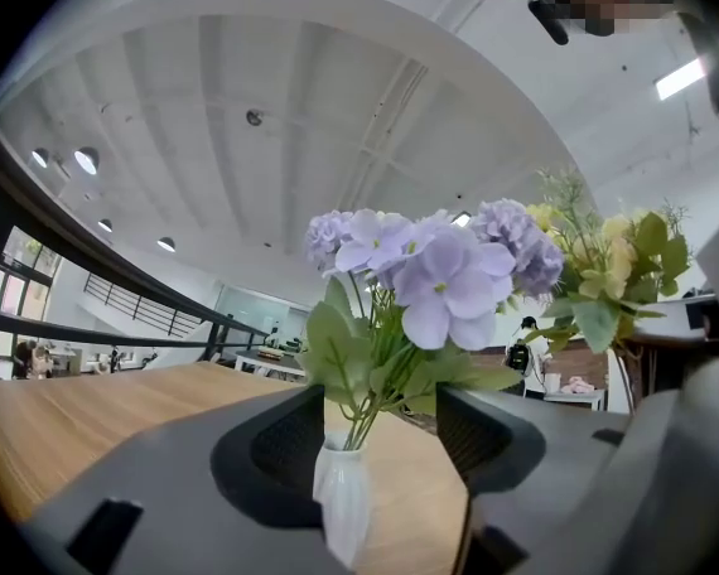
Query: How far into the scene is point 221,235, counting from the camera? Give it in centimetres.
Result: Looking through the camera, point 221,235 is about 519.3 centimetres away.
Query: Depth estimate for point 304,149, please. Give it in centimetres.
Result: The distance from the camera to point 304,149 is 251.9 centimetres.
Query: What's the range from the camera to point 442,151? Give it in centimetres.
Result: Seen from the camera, point 442,151 lies at a depth of 204.7 centimetres.
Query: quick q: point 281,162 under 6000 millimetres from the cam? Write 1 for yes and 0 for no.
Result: 1
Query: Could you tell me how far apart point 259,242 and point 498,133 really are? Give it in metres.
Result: Between point 259,242 and point 498,133, the distance is 6.190 metres.
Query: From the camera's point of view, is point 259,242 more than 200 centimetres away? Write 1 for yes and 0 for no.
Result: 1
